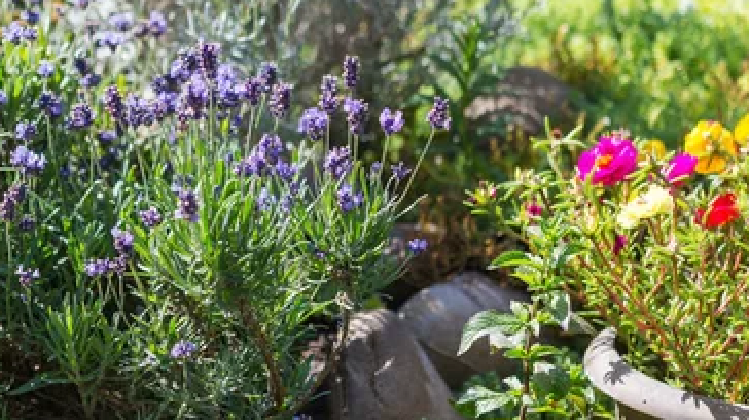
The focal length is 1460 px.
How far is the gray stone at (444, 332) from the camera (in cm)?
340.6
